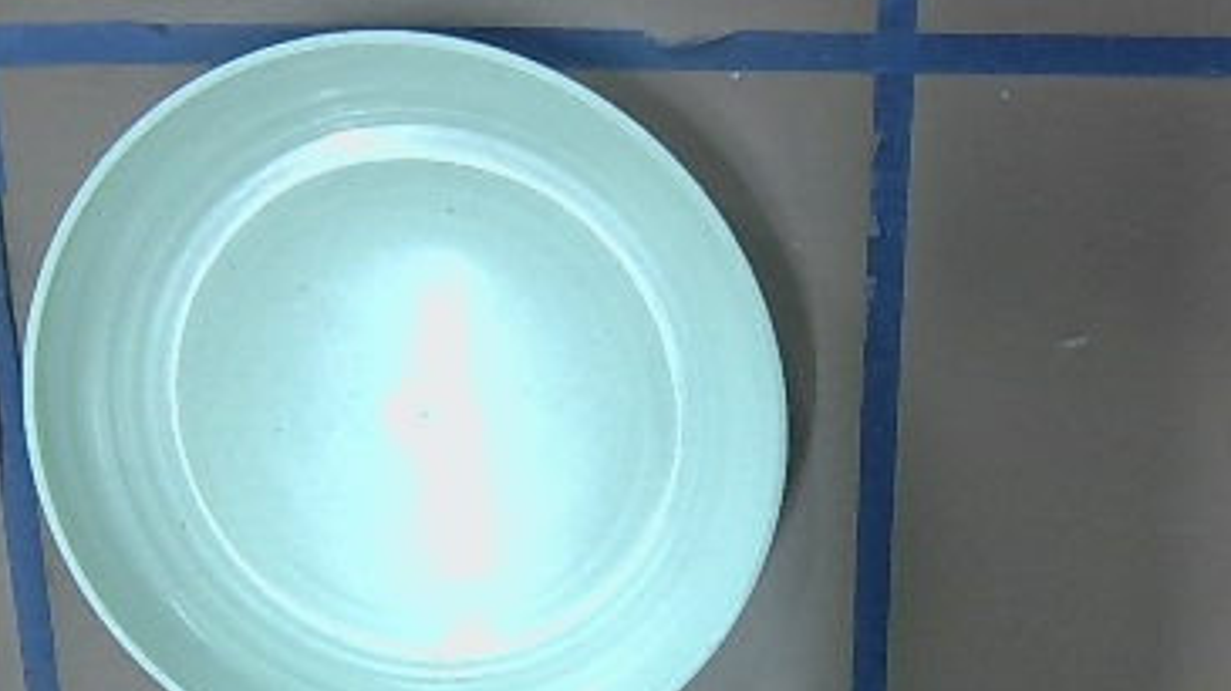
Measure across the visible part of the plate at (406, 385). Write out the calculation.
Real span ≈ 19.5 cm
Edge pixels: (28, 409), (784, 409)
Span in pixels = 784 − 28 = 756 px
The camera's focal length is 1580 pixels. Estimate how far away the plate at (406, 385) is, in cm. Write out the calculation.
Depth = focal length × real span / span in pixels = 1580 × 19.5 / 756 = 40.8 cm
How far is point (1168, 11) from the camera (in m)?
0.396
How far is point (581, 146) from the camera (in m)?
0.394
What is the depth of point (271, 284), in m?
0.414
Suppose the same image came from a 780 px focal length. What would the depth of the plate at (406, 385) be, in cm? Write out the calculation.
Depth = focal length × real span / span in pixels = 780 × 19.5 / 756 = 20.1 cm
